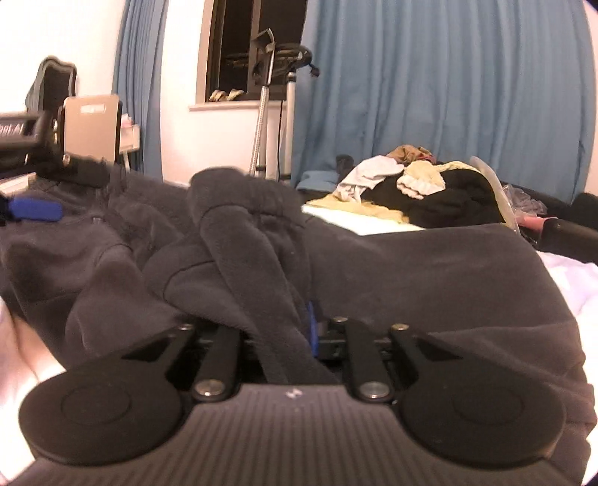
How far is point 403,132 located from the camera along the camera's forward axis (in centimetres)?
118.8

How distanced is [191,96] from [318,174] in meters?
0.972

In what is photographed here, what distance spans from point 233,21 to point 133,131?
944 mm

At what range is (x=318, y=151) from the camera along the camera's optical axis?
4.333ft

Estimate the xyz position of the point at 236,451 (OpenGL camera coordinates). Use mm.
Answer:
(-11, -39, -40)

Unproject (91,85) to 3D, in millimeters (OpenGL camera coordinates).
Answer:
(-1369, 1050, -1253)

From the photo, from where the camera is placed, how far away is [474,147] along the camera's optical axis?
1.081m

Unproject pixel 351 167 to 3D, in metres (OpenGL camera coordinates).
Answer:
(0.274, 0.369, -1.319)

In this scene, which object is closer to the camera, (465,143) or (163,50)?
(465,143)

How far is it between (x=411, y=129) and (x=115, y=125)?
1402 mm

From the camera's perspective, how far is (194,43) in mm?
1310

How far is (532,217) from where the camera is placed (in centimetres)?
87.9

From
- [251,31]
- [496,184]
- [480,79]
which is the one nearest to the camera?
[496,184]

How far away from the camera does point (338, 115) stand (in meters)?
1.235

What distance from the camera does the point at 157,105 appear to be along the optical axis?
4.940ft

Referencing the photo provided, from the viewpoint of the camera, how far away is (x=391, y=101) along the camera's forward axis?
1.147 meters

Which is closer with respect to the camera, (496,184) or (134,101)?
(496,184)

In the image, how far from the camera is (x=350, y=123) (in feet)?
4.090

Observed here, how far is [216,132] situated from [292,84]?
70.2 cm

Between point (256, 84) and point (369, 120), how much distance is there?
0.689 meters

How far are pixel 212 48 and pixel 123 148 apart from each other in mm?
838

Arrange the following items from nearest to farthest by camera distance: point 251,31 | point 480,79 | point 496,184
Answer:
point 496,184, point 480,79, point 251,31

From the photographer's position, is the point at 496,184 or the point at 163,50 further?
the point at 163,50
